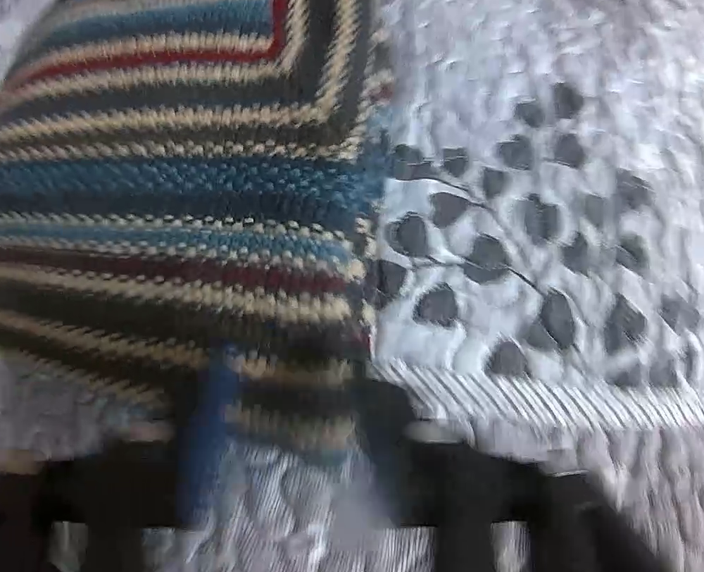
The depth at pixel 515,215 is 195 mm.
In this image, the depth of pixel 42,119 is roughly 161 mm.
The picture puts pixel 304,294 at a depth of 147 mm.
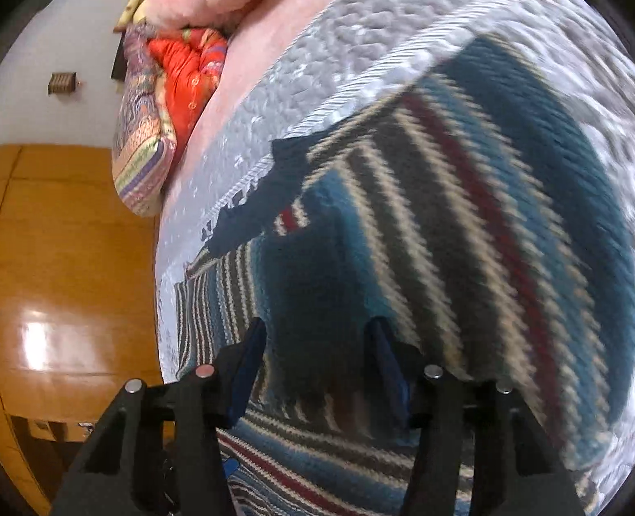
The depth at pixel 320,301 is 136 mm.
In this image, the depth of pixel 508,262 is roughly 67 mm.
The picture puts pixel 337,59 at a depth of 163 mm.
